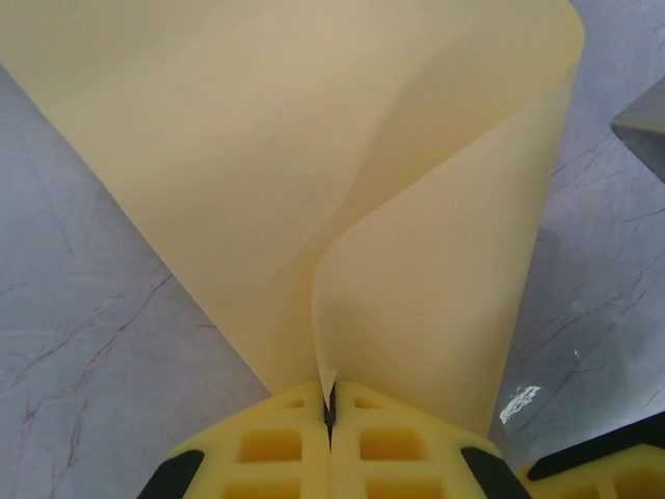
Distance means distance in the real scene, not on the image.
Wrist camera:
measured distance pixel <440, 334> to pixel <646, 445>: 45mm
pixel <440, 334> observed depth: 100mm
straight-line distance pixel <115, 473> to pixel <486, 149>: 108mm
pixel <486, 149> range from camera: 98mm
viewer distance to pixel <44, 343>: 75mm
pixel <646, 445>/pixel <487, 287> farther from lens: pixel <487, 287>
